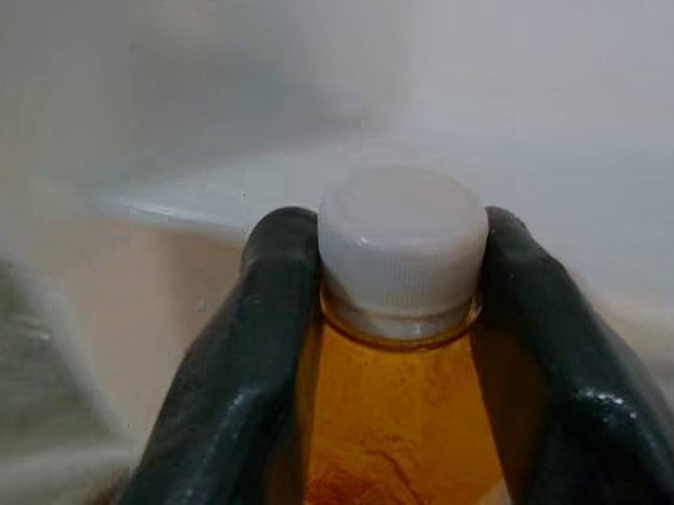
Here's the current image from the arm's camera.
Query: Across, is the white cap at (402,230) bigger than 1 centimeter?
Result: Yes.
